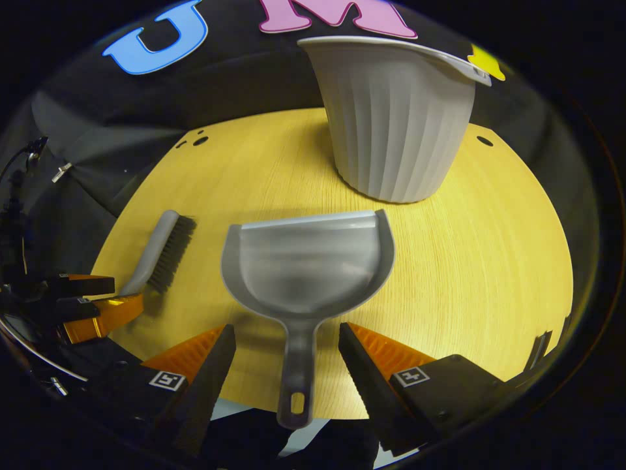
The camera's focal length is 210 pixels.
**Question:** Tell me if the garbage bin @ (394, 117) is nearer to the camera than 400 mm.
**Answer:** yes

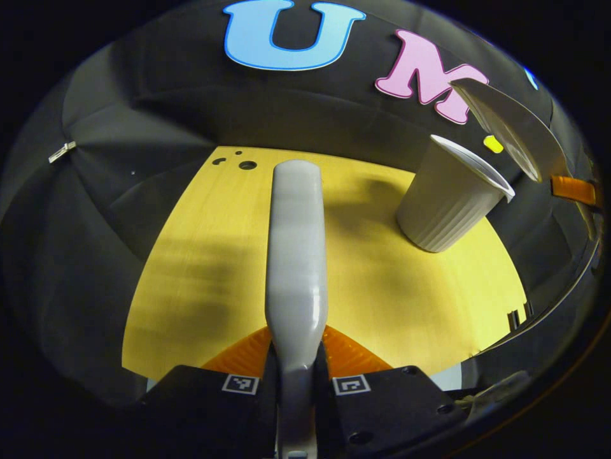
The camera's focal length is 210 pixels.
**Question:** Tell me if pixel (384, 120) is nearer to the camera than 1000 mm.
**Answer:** yes

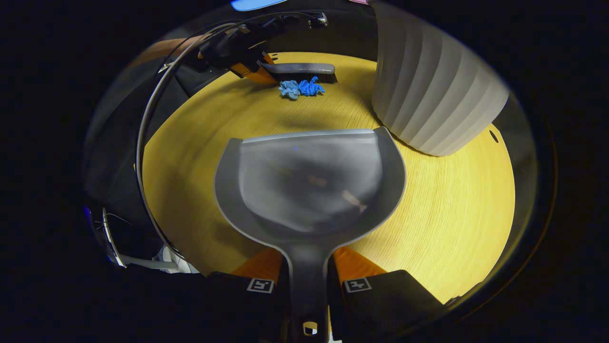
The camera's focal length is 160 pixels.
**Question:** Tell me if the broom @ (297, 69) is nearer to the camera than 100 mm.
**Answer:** no

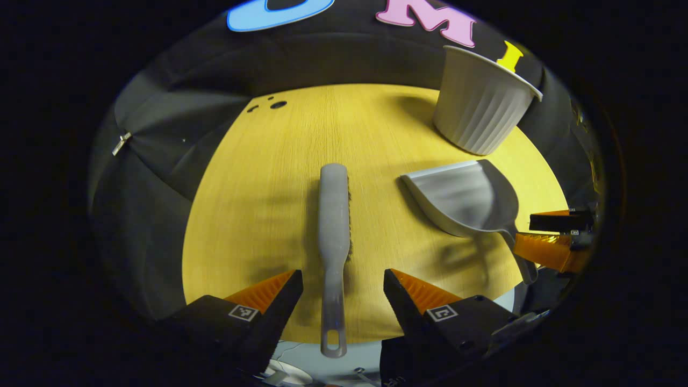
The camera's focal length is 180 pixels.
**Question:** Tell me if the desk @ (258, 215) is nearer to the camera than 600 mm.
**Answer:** yes

